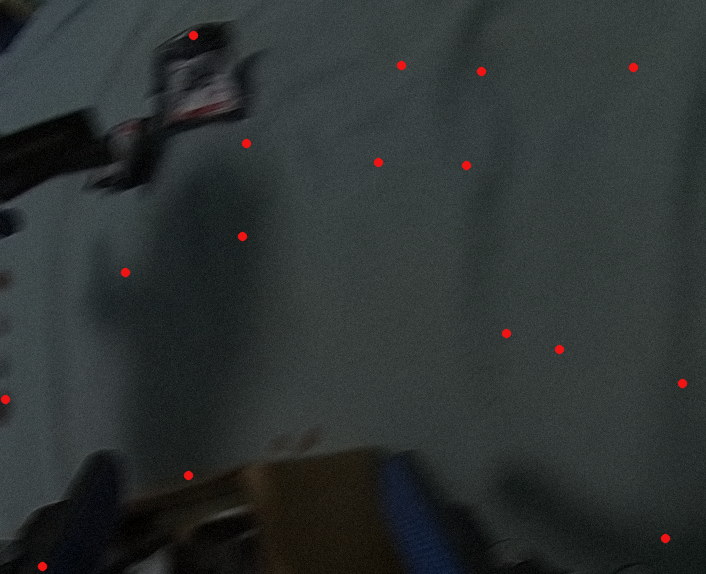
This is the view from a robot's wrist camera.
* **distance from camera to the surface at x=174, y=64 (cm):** 28
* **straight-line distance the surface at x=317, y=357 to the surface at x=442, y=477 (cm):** 7
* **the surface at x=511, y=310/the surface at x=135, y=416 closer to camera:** surface at x=511, y=310
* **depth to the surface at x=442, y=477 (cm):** 17
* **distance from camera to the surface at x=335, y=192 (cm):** 22
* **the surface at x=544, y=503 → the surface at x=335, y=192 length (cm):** 16
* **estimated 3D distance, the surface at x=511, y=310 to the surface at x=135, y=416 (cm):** 21
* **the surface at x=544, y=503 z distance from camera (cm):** 15
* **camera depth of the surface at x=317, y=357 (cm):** 21
